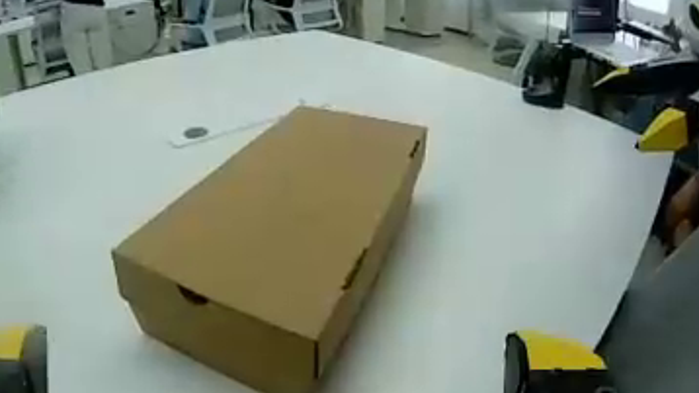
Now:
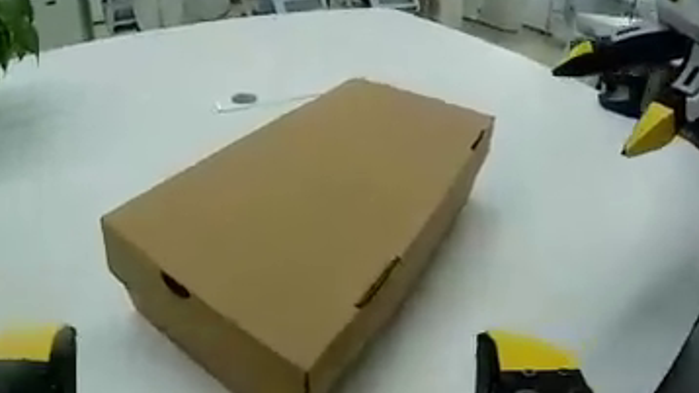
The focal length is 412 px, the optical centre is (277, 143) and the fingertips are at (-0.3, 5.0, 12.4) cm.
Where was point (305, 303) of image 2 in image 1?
[301, 291]
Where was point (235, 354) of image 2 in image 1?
[248, 344]
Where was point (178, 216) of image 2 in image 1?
[181, 240]
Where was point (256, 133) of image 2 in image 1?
[227, 164]
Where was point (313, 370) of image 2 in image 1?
[320, 339]
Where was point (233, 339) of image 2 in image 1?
[242, 333]
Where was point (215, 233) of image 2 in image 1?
[215, 250]
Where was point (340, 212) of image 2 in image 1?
[313, 220]
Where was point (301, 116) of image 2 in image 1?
[262, 145]
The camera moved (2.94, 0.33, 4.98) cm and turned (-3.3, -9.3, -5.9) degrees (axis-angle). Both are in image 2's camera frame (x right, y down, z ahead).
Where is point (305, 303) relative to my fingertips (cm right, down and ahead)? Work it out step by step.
In image 1: (301, 291)
Lens distortion: small
With the camera's turn undone = (301, 291) rotated by (3.3, 9.3, 5.9) degrees = (354, 272)
Disparity in x = 354 - 305 = 49 px
Pixels from centre = 354 - 277 = 77 px
Depth = (focal length * move right - pixels from centre * move ahead) / disparity = (412 * 2.94 - 77 * 4.98) / 49 = (1211.28 - 383.46) / 49 = 827.82 / 49 = 16.9 cm
Right of the camera ~ 1.2 cm
Down from the camera ~ 6.9 cm
Offset = (right, down, depth) - fingertips = (1.2, 6.9, 16.9) - (-0.3, 5.0, 12.4) = (1.5, 1.9, 4.5) cm
Between the fingers? no
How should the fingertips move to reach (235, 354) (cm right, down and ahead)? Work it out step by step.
In image 1: (248, 344)
Lens distortion: large, but it has little effect on this depth
With the camera's turn undone = (248, 344) rotated by (3.3, 9.3, 5.9) degrees = (296, 315)
Disparity in x = 296 - 235 = 61 px
Pixels from centre = 296 - 277 = 19 px
Depth = (focal length * move right - pixels from centre * move ahead) / disparity = (412 * 2.94 - 19 * 4.98) / 61 = (1211.28 - 94.62) / 61 = 1116.66 / 61 = 18.3 cm
Right of the camera ~ -2.1 cm
Down from the camera ~ 10.4 cm
Offset = (right, down, depth) - fingertips = (-2.1, 10.4, 18.3) - (-0.3, 5.0, 12.4) = (-1.8, 5.4, 5.9) cm
Between the fingers? no
